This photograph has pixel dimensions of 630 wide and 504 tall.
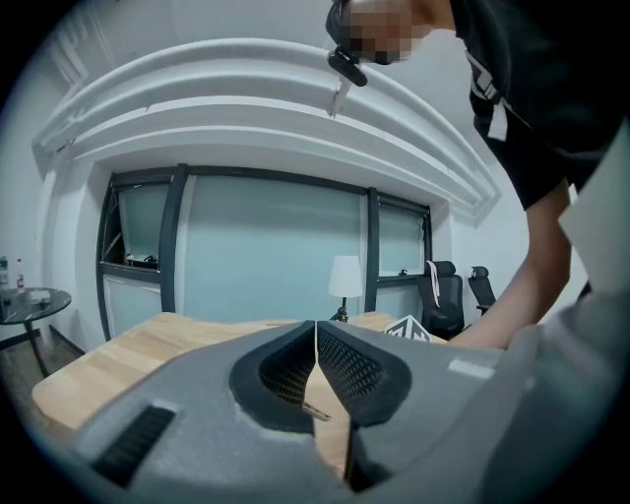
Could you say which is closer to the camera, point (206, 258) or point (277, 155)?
point (277, 155)

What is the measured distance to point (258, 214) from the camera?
3.703ft

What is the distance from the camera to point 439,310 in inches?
44.78

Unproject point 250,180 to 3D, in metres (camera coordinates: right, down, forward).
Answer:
(-0.542, -0.579, 1.118)

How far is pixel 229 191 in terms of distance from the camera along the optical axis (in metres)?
1.067

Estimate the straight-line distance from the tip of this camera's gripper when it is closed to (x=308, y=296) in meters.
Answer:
1.156

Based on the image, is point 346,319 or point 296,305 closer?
point 346,319

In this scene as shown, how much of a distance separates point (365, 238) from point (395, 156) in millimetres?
801

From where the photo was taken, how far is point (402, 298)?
1484 mm

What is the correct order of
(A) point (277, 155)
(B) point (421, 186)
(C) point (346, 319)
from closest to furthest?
(C) point (346, 319)
(A) point (277, 155)
(B) point (421, 186)

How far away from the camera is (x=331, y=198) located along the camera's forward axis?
1.314 meters

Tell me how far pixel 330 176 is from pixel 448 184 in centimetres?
144.6

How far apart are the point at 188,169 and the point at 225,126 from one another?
491 mm

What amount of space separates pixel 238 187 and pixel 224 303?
940 mm

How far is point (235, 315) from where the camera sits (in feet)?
3.410

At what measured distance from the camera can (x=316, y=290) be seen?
48.62 inches

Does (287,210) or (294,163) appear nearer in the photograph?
(294,163)

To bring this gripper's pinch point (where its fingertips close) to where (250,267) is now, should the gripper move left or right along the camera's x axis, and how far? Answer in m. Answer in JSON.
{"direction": "left", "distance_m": 0.511}

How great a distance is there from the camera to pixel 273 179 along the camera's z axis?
1.150 meters

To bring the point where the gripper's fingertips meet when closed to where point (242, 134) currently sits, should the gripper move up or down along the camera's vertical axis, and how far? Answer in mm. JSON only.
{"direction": "up", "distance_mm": 818}

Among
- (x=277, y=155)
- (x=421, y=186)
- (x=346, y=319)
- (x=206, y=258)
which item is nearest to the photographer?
(x=346, y=319)

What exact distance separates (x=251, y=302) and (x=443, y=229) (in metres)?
2.135

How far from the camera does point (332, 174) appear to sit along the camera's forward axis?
45.71 inches

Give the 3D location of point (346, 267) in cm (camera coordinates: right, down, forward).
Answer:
(13.8, 7.6, 64.2)

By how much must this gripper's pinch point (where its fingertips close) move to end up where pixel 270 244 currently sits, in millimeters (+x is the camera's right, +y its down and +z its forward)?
(-366, -95, 1036)

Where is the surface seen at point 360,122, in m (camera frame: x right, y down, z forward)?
(0.336, -0.947, 0.880)

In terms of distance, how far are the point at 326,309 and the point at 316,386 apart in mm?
929
